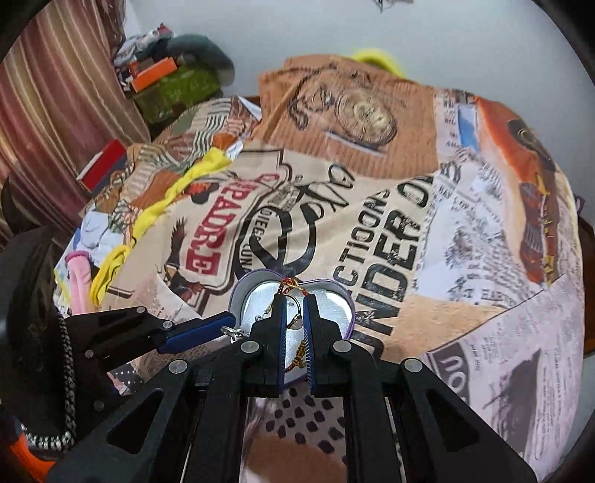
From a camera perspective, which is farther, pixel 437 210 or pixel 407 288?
pixel 437 210

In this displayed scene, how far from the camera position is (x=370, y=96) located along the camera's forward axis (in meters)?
0.376

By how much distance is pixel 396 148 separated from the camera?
1.189 ft

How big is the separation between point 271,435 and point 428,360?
0.128 m

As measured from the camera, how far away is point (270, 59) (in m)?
1.018

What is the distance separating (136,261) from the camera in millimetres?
282

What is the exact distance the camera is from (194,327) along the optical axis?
135 millimetres

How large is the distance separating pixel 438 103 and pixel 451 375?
591 mm

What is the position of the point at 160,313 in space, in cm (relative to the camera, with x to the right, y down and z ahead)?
(-13.4, 7.0, 20.2)

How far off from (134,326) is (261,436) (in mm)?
123

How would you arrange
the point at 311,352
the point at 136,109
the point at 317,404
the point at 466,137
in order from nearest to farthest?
the point at 311,352
the point at 317,404
the point at 466,137
the point at 136,109

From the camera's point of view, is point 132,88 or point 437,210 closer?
point 437,210

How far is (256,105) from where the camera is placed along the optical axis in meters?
0.708

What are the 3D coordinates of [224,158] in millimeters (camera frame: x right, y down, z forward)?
(-132, -176, 426)

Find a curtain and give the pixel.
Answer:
(56, 93)

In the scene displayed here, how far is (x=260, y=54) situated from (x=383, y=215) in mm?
1381

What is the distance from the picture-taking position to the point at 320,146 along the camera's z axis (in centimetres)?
36.3

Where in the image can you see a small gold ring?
(295, 320)

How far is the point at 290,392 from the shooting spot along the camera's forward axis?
16.2 centimetres
